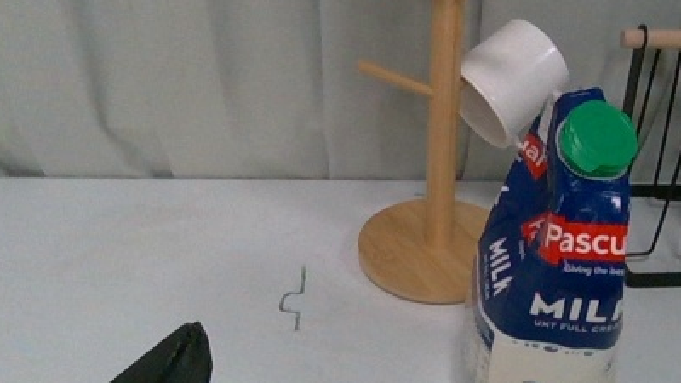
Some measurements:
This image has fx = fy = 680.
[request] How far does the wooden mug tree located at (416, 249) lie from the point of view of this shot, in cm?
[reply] roughly 53 cm
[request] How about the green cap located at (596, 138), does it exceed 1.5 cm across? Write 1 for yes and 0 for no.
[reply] 1
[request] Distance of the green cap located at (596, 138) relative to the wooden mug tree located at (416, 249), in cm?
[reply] roughly 27 cm
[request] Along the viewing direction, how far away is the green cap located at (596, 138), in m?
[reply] roughly 0.27 m
